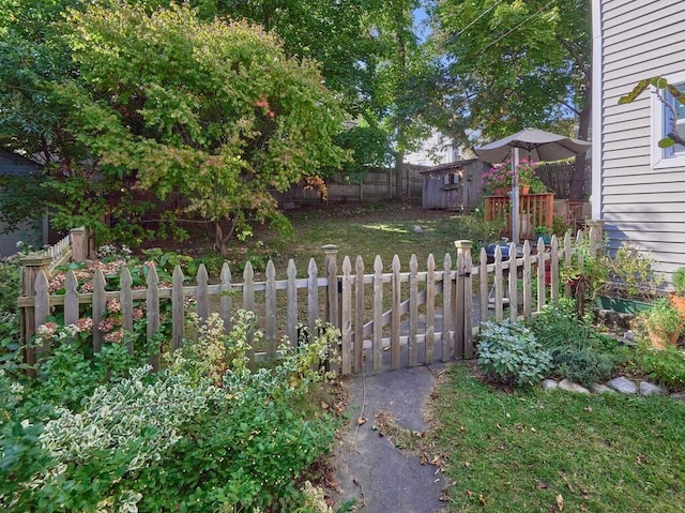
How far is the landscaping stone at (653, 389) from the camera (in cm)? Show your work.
Endpoints: (639, 385), (664, 392)
Actual span ≈ 22.3 cm
Span in pixels = sqrt((664 - 639)^2 + (392 - 385)^2) = 26 px
Focal length ≈ 390 px
Depth = focal length * actual span / span in pixels = 390 * 22.3 / 26 = 334.5 cm
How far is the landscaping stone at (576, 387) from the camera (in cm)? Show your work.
Endpoints: (558, 383), (590, 392)
Actual span ≈ 28.8 cm
Span in pixels = sqrt((590 - 558)^2 + (392 - 383)^2) = 33 px
Depth = focal length * actual span / span in pixels = 390 * 28.8 / 33 = 340.4 cm
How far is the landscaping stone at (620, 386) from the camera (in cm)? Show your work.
Endpoints: (608, 381), (637, 392)
Actual span ≈ 27.1 cm
Span in pixels = sqrt((637 - 608)^2 + (392 - 381)^2) = 31 px
Depth = focal length * actual span / span in pixels = 390 * 27.1 / 31 = 340.9 cm
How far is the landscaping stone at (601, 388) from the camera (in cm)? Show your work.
Endpoints: (590, 390), (615, 391)
Actual span ≈ 21.9 cm
Span in pixels = sqrt((615 - 590)^2 + (391 - 390)^2) = 25 px
Depth = focal length * actual span / span in pixels = 390 * 21.9 / 25 = 341.6 cm
